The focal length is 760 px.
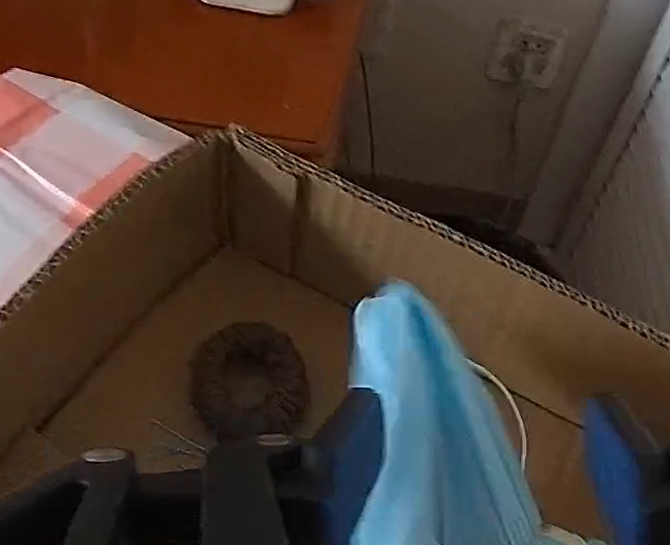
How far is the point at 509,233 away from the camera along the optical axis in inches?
43.17

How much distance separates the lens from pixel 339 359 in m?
0.296

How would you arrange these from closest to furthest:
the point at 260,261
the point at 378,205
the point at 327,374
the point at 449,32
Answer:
the point at 378,205 < the point at 327,374 < the point at 260,261 < the point at 449,32

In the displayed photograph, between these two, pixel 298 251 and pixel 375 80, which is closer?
pixel 298 251

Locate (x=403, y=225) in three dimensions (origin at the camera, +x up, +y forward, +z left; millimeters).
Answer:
(16, 262, -23)

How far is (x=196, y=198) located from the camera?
28.8 cm

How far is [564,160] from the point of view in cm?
97.8

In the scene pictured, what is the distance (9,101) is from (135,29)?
0.564 ft

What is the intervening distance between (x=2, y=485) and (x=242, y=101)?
319 millimetres

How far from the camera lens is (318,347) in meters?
0.298

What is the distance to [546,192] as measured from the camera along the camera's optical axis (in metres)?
1.027

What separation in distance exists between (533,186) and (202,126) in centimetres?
66.0

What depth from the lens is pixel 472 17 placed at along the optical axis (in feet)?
2.825

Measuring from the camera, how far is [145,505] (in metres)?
0.089

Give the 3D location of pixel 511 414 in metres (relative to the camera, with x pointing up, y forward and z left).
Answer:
(-0.055, 0.285, -0.066)

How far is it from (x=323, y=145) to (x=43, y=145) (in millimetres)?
183

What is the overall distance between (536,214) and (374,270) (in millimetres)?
828

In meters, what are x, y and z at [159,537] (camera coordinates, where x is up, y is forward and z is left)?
(-0.033, 0.090, 0.023)

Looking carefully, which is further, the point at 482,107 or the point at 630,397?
the point at 482,107

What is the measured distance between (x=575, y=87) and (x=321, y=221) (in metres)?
0.712

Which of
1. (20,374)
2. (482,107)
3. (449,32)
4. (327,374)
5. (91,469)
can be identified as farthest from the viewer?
(482,107)

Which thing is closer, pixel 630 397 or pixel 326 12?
pixel 630 397

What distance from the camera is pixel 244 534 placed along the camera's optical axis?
0.076 meters
